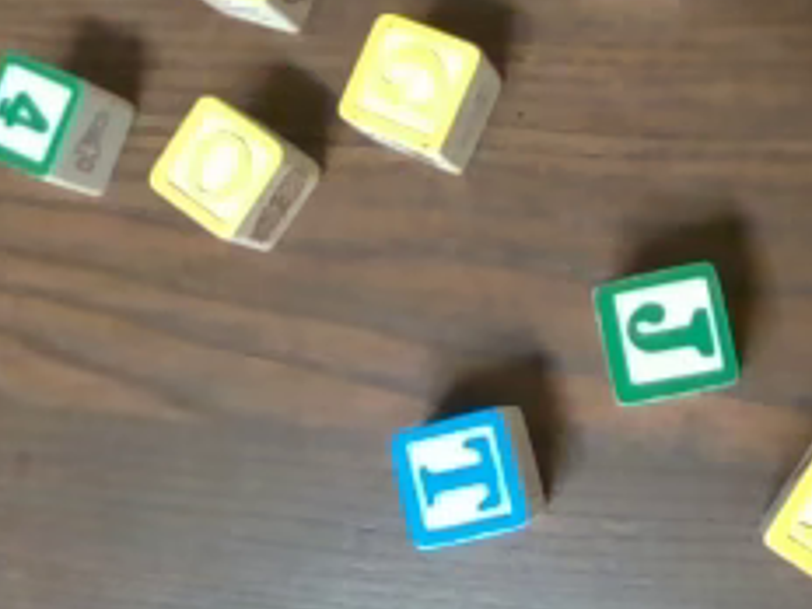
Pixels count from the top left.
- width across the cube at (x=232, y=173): 3.8 centimetres
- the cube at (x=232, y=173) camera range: 30.4 centimetres
